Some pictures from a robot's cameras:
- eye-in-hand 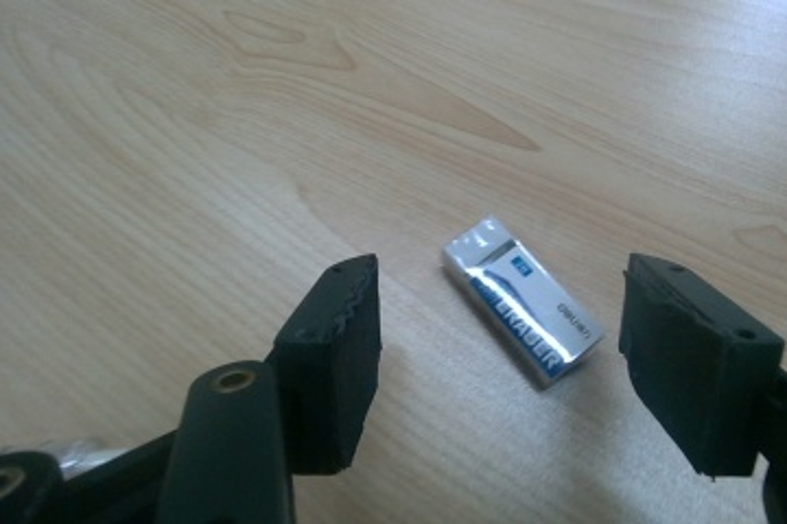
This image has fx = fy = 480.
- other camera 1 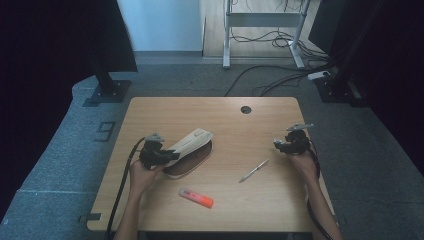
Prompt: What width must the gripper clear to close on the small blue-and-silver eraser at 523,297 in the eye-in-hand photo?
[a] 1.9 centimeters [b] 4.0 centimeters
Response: [a]

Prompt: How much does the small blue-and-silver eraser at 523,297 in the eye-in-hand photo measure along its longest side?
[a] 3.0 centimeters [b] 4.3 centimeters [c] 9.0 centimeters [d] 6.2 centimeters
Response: [b]

